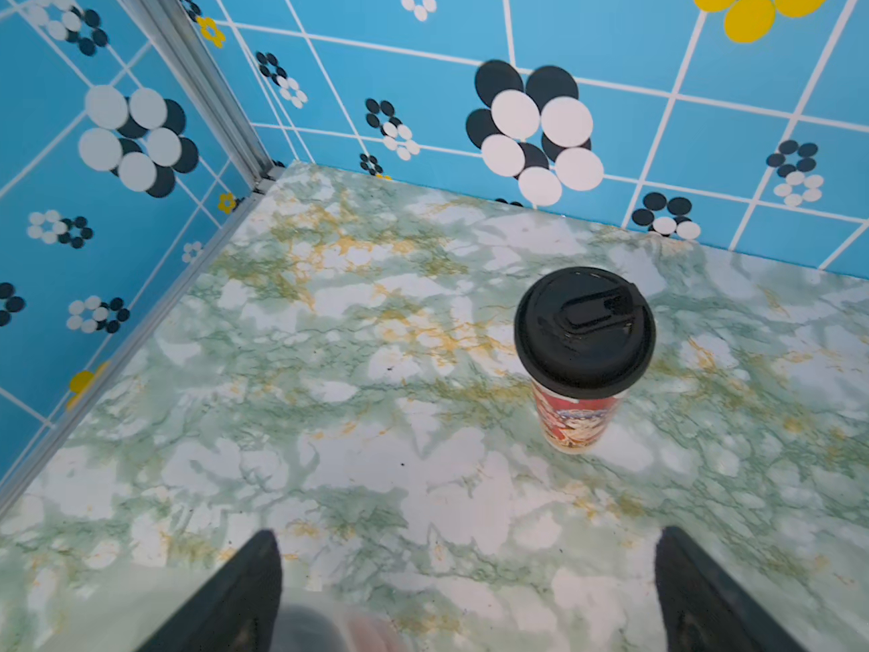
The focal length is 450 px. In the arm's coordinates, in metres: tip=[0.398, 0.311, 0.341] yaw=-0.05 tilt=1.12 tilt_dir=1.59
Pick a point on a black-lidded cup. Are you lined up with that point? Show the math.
Black-lidded cup: pixel (584, 316)
Spot straight below the gripper: (509, 635)
Gap right in the picture: about 0.062 m
Gap up in the picture: about 0.146 m
Picture right, in the arm's axes = (cos(yaw), sin(yaw)) = (cos(-0.05), sin(-0.05)) = (0.999, -0.050)
Picture up, in the arm's axes = (-sin(yaw), cos(yaw)) = (0.050, 0.999)
Move = gap right * picture right + gap up * picture up = 0.062 * (0.999, -0.050) + 0.146 * (0.050, 0.999) = (0.069, 0.143) m
Target = tip + move = (0.398, 0.311) + (0.069, 0.143) = (0.467, 0.454) m
Distance to move = sqrt(0.069^2 + 0.143^2) = 0.159 m
Lined up (within 0.02 m)? 0.159 >= 0.02, so no
